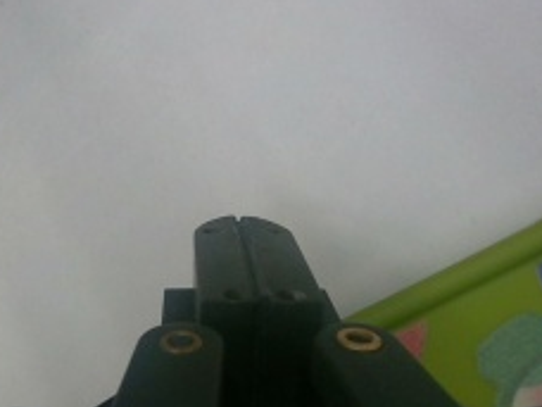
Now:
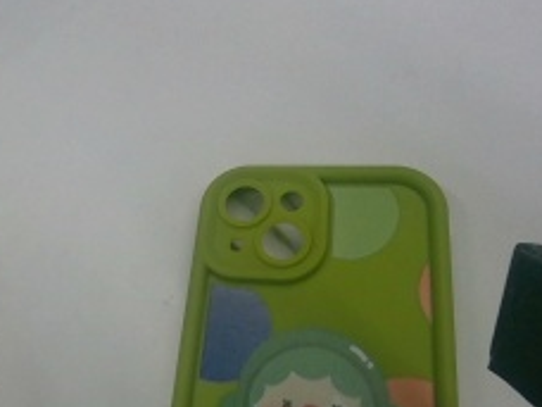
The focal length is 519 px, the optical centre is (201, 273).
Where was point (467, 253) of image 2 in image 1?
out of view
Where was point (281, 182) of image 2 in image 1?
out of view
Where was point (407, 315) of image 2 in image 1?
out of view
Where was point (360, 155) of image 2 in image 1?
out of view
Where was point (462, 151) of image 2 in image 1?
out of view
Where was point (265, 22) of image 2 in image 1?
out of view
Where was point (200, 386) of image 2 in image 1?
out of view
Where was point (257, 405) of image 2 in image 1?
out of view
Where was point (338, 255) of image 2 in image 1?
out of view
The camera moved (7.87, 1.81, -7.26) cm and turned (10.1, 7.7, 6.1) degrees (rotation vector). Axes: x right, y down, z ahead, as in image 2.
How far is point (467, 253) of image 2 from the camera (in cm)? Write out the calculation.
Same point in image 1: out of view, so can't triangulate
Depth ≈ 15.8 cm
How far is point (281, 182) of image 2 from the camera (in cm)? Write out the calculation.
Same point in image 1: out of view, so can't triangulate
Depth ≈ 16.8 cm
